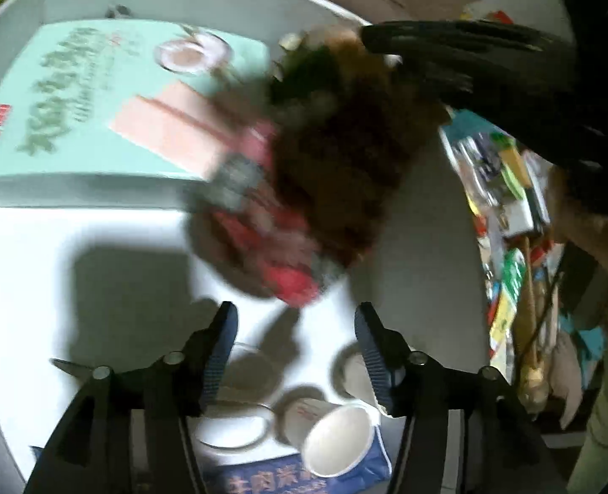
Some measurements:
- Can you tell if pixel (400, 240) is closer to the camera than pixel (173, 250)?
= no
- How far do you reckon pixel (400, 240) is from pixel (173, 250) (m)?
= 0.178
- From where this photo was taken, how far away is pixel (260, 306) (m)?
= 0.170
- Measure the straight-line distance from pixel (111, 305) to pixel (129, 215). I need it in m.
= 0.057
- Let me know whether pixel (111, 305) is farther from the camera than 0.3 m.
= no
